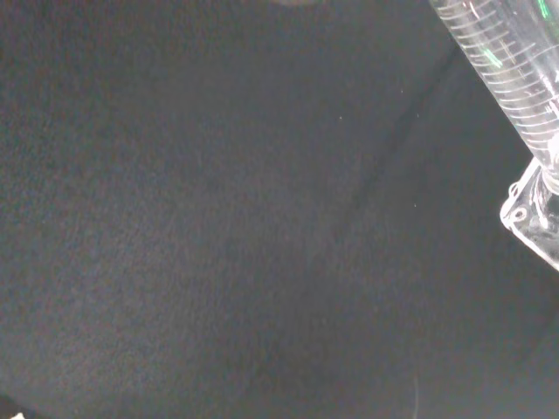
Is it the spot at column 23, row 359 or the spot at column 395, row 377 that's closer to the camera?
The spot at column 23, row 359
